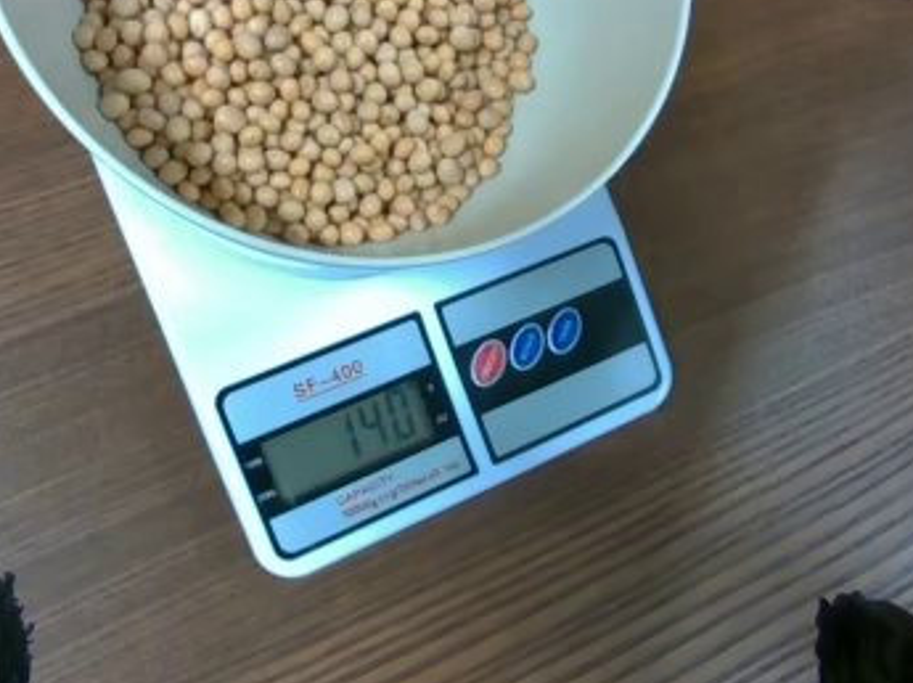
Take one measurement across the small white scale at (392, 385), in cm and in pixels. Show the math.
Actual size ≈ 14.9 cm
Edge pixels: (184, 379), (612, 208)
Apparent size = √((612 - 184)² + (379 - 208)²) = 461 px
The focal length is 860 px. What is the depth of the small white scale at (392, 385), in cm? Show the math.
Distance from the camera = focal length · actual size / apparent size = 860 · 14.9 / 461 = 27.8 cm
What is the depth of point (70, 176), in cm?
27.0
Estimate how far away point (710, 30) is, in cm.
33.7
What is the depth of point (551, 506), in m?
0.30
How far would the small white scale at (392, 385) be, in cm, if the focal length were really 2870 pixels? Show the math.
Distance from the camera = focal length · actual size / apparent size = 2870 · 14.9 / 461 = 92.8 cm
